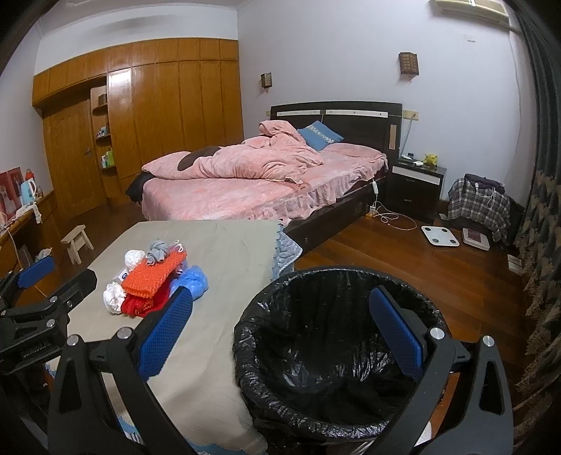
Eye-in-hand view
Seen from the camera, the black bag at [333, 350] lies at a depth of 1.3 feet.
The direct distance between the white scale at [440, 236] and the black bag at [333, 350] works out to 5.0 feet.
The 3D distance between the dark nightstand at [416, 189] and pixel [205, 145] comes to 10.4 feet.
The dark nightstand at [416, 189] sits 5.1 feet from the camera.
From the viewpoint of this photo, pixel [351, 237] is 4.9 feet away.
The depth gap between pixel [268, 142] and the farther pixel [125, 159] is 2.4 feet.
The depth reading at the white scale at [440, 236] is 4.5 feet.
